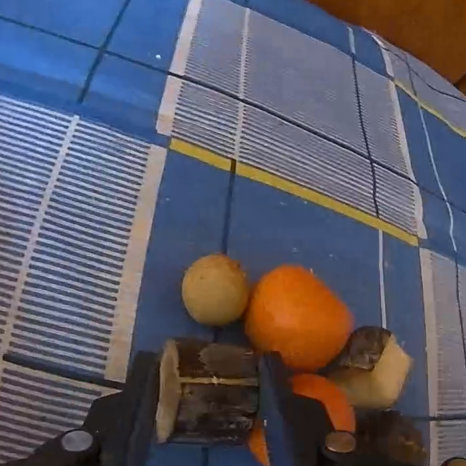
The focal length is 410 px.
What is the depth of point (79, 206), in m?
0.156
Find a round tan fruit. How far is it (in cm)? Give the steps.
Location: (215, 289)
Edges: (216, 253), (216, 326)
Size in pixels = 326 - 253 = 73 px
True size ≈ 2.6 cm
Distance from the camera = focal length * true size / size in pixels = 410 * 2.6 / 73 = 14.6 cm
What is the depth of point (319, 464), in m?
0.068
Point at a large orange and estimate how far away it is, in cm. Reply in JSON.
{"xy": [296, 317], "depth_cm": 14.0}
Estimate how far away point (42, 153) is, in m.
0.157
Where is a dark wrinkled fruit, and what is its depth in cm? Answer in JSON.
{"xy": [392, 437], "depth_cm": 14.9}
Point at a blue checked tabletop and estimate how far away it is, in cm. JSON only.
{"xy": [49, 12], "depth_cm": 18.6}
